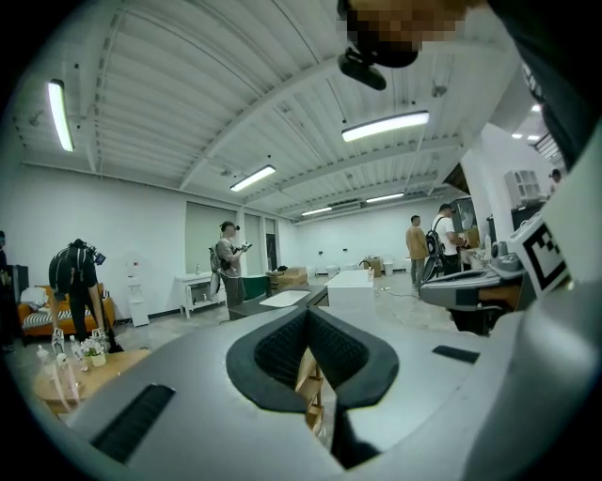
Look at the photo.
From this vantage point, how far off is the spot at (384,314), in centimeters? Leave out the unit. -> 192.2
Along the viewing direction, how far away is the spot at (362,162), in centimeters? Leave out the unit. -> 240.1
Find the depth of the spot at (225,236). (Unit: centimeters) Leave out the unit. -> 203.6
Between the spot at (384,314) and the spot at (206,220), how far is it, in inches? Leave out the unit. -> 167.5
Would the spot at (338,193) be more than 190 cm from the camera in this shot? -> Yes
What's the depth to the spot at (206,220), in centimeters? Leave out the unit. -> 314.5
